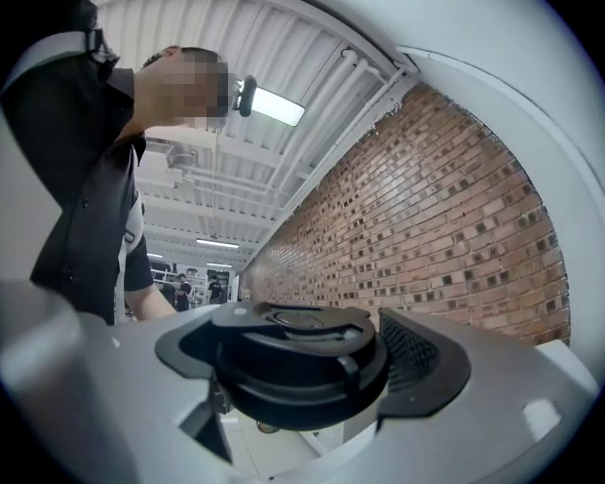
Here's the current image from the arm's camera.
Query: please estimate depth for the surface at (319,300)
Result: 139 centimetres.
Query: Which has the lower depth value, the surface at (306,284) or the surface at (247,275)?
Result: The surface at (306,284).
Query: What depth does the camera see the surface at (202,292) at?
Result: 518 centimetres.
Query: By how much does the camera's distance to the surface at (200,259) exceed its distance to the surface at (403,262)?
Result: 388 centimetres.
